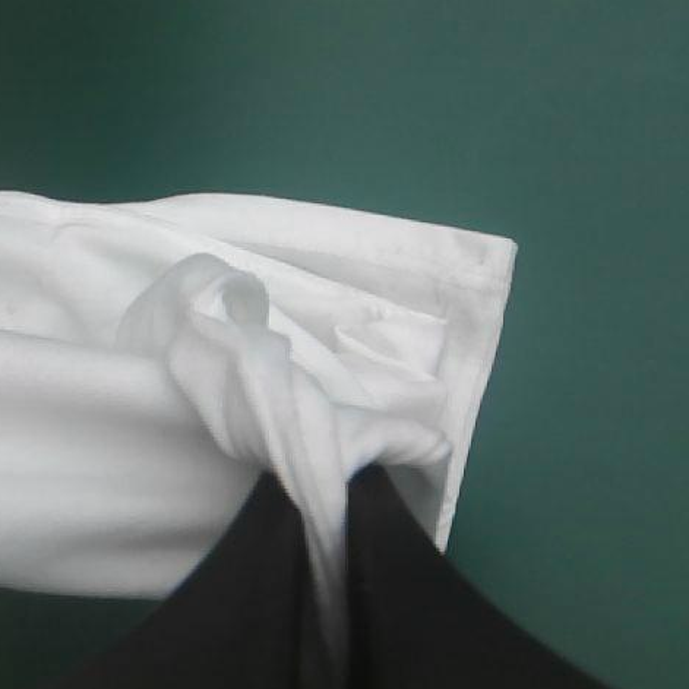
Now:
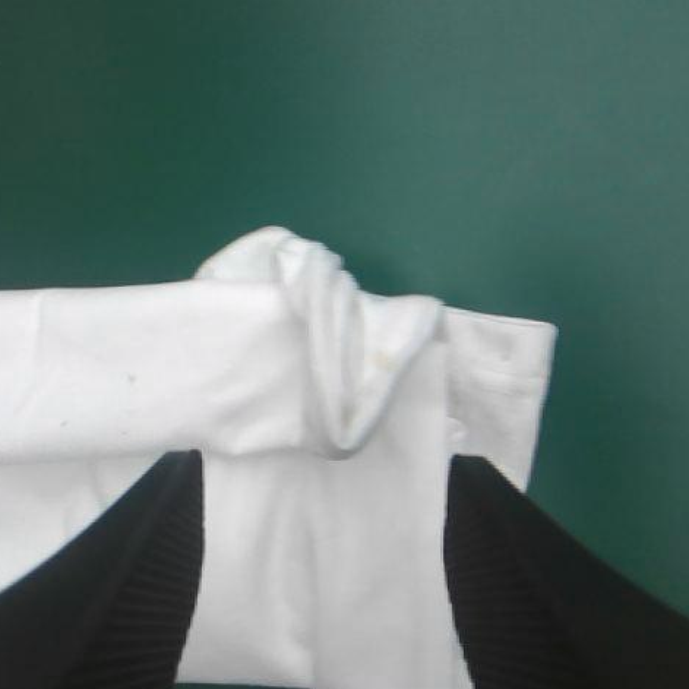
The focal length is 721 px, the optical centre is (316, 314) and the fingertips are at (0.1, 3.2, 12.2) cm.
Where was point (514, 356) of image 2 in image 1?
[486, 261]
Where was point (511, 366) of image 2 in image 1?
[484, 269]
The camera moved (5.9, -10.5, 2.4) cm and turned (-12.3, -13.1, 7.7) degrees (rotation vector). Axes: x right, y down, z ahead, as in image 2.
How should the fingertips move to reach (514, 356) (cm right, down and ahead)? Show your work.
Match in image 1: (486, 261)
Lens distortion: small
Without the rotation = (486, 261) rotated by (12.3, 13.1, -7.7) degrees = (665, 50)
Disparity in y = 50 - 356 = -306 px
Pixels from centre = 50 - 314 = -264 px
Depth = (focal length × move down - pixels from centre × move ahead) / disparity = (721 × (-10.5) - (-264) × 2.4) / (-306) = (-7570.5 - (-633.6)) / (-306) = -6936.9 / (-306) = 22.7 cm
Right of the camera = (x - centre x) × depth / focal length = (514 - 316) × 22.7 / 721 = 6.2 cm
Down from the camera = (y - centre y) × depth / focal length = (356 - 314) × 22.7 / 721 = 1.3 cm
Offset = (right, down, depth) - fingertips = (6.2, 1.3, 22.7) - (0.1, 3.2, 12.2) = (6.1, -1.9, 10.5) cm
Between the fingers? no
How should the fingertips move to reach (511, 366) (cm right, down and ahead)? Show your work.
Match in image 1: (484, 269)
Lens distortion: small
Without the rotation = (484, 269) rotated by (12.3, 13.1, -7.7) degrees = (663, 60)
Disparity in y = 60 - 366 = -306 px
Pixels from centre = 60 - 314 = -254 px
Depth = (focal length × move down - pixels from centre × move ahead) / disparity = (721 × (-10.5) - (-254) × 2.4) / (-306) = (-7570.5 - (-609.6)) / (-306) = -6960.9 / (-306) = 22.7 cm
Right of the camera = (x - centre x) × depth / focal length = (511 - 316) × 22.7 / 721 = 6.1 cm
Down from the camera = (y - centre y) × depth / focal length = (366 - 314) × 22.7 / 721 = 1.6 cm
Offset = (right, down, depth) - fingertips = (6.1, 1.6, 22.7) - (0.1, 3.2, 12.2) = (6.0, -1.6, 10.5) cm
Between the fingers? no
